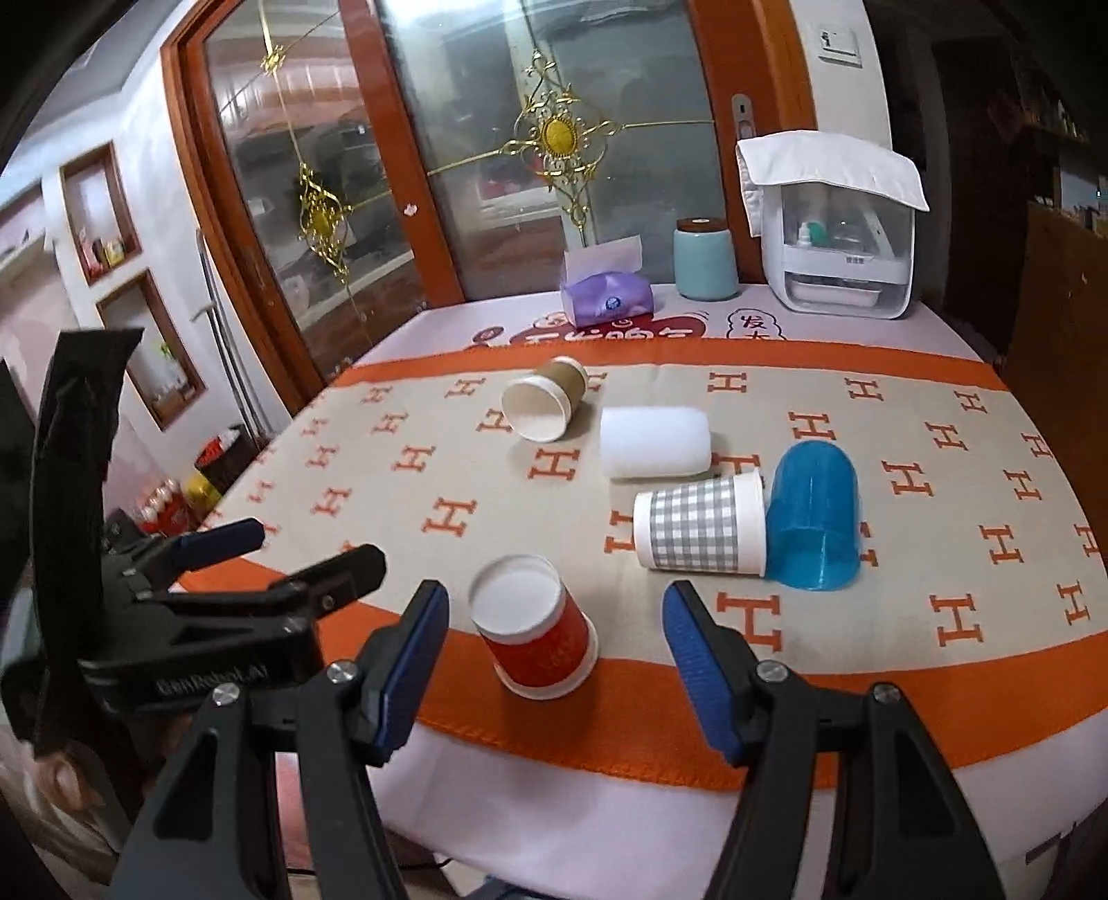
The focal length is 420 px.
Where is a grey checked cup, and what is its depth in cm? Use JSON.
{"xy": [700, 525], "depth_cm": 25.2}
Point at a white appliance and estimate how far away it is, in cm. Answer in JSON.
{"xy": [838, 242], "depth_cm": 46.4}
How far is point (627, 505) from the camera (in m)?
0.355
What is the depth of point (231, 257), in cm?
92.8
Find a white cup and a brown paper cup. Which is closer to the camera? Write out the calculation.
White cup: at (655, 443), depth ≈ 33.7 cm
Brown paper cup: at (544, 409), depth ≈ 42.5 cm
Comparison: 33.7 < 42.5
Closer to the camera: white cup
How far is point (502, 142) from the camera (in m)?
0.653
